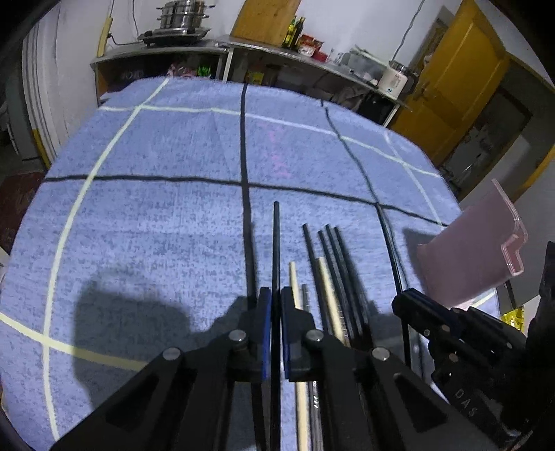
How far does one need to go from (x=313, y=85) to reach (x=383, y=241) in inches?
55.57

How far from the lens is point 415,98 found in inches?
37.56

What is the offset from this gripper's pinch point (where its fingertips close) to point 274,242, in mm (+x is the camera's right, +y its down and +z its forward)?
(0, -32, 15)

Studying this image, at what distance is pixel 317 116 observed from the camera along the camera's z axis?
33.9 cm

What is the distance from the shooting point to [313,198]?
0.211 m

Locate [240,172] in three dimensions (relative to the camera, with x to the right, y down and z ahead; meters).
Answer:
(-0.033, -0.065, 0.202)

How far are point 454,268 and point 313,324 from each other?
0.200 metres

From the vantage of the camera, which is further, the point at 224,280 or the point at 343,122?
the point at 343,122

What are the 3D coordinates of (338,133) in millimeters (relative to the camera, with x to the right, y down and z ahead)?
(111, -182, 325)

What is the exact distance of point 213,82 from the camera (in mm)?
313

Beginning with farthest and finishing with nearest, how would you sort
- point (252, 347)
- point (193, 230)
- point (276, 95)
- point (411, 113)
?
1. point (411, 113)
2. point (276, 95)
3. point (193, 230)
4. point (252, 347)

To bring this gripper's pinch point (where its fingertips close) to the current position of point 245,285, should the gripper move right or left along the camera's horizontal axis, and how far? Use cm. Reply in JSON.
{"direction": "left", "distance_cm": 2.0}

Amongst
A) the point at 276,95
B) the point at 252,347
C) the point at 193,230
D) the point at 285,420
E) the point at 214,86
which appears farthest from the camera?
the point at 276,95

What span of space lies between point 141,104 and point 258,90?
213mm

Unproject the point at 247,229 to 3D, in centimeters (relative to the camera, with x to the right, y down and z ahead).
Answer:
(-2.1, -0.7, 17.1)

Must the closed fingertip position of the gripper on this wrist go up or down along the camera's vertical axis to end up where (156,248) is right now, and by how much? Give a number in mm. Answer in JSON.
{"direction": "up", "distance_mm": 27}

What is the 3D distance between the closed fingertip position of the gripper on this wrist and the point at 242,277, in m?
0.029

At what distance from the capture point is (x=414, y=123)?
113.5cm

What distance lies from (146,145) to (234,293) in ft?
0.607

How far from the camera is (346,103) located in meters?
1.235

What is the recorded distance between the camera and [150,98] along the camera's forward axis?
0.803ft

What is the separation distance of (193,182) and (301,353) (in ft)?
0.543

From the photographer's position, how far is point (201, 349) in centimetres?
7.1

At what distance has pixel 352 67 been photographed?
99.7cm

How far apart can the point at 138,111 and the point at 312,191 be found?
0.883 feet

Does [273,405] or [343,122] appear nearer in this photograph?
[273,405]

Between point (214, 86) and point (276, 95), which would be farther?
point (276, 95)
